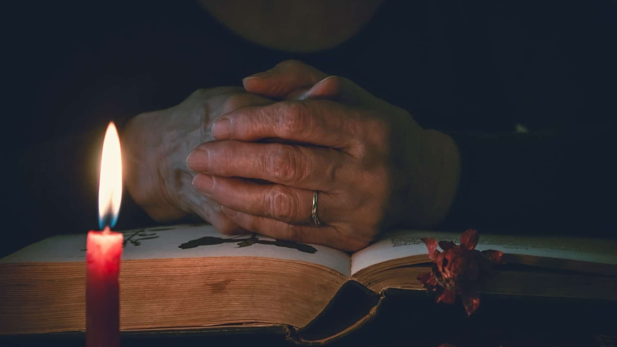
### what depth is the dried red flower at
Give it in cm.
36.0

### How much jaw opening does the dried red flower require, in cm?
4.3

